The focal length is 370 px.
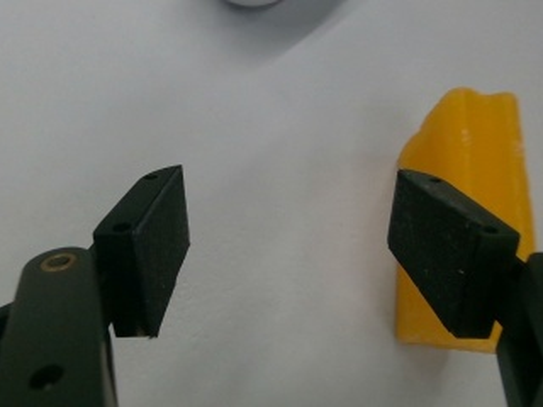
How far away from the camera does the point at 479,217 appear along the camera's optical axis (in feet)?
0.26

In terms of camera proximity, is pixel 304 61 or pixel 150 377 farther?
pixel 304 61

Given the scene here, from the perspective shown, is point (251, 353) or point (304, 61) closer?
point (251, 353)

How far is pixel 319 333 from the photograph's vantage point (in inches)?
7.33

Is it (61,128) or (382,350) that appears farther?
(61,128)

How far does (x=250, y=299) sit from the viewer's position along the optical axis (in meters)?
0.19

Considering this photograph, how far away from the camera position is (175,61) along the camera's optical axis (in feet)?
0.78

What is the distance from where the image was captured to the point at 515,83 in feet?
0.81

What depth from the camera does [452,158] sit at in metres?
0.15

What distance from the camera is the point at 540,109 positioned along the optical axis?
0.790 feet

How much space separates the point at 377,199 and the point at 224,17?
16.2 centimetres

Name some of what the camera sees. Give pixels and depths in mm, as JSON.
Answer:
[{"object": "block", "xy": [469, 211], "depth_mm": 81}]

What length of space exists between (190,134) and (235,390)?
142 millimetres

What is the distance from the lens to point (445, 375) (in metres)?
0.18

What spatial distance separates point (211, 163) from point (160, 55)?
8.7 centimetres

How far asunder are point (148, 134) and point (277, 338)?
13.8cm

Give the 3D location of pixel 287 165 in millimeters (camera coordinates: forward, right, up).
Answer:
(218, 9, 23)

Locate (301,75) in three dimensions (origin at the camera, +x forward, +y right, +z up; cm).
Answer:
(24.0, 1.9, 8.4)
